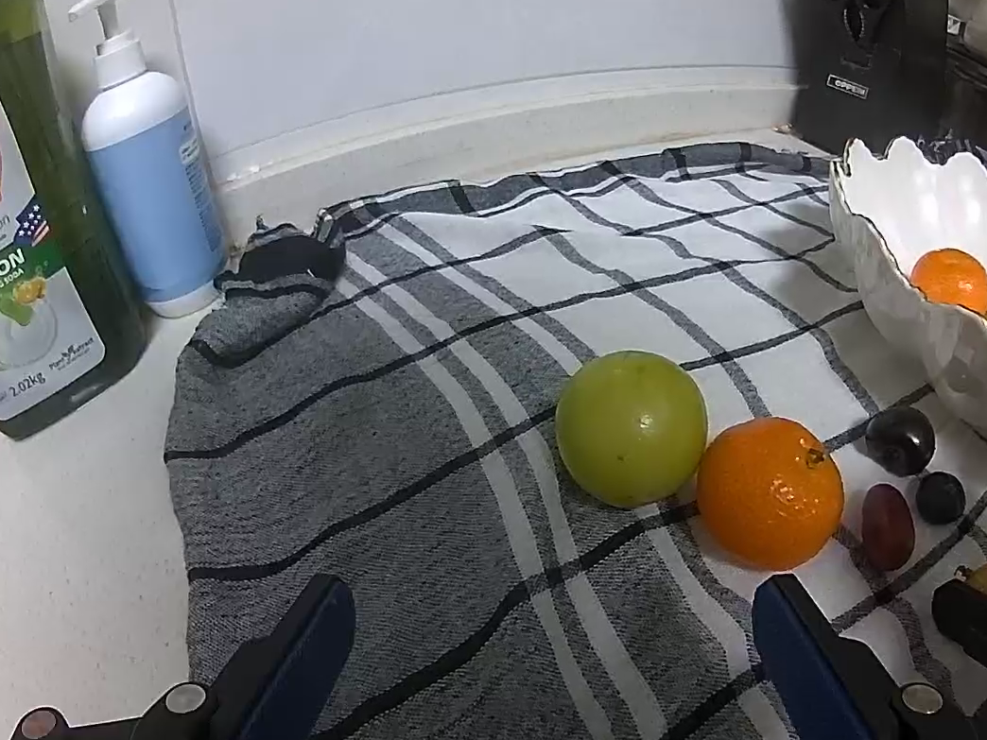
Q1. Is the green fruit at (631, 416) less than 2.1 cm in width?
A) Yes
B) No
A1. B)

Q2. Camera directions only: what left/right, up/down and forward/back move takes the green fruit at (631, 416) to the large orange at (767, 480)?
A) 3.8 cm to the left; 1.8 cm down; 1.2 cm back
B) 3.8 cm to the right; 1.8 cm down; 1.2 cm back
A2. B)

